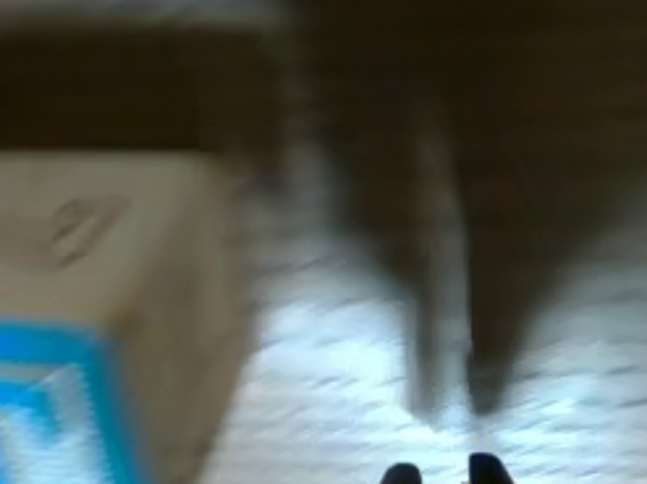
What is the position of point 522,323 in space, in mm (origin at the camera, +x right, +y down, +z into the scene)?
(23, 9, 95)

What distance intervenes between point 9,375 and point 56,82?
3.5 centimetres

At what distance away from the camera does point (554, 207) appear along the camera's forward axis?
0.087 m

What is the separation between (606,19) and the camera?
7.7 centimetres

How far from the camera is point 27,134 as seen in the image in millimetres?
95

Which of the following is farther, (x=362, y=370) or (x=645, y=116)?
(x=362, y=370)

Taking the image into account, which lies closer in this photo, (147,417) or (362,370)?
(147,417)

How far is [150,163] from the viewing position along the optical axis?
0.298 feet

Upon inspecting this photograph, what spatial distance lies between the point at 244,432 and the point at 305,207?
35 mm

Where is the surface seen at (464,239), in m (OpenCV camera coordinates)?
(0.016, 0.000, 0.091)

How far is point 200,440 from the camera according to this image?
3.44 inches

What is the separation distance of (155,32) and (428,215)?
33 mm

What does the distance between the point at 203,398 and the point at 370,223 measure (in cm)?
2.5

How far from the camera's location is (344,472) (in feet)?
0.367

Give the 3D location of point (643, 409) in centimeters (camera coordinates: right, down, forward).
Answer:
(3.8, 2.0, 9.8)

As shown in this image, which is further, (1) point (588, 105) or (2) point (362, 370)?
(2) point (362, 370)

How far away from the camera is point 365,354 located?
10.1 cm

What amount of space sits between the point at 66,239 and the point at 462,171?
1.52 inches

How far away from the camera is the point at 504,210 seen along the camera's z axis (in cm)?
8.9

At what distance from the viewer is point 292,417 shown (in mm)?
109
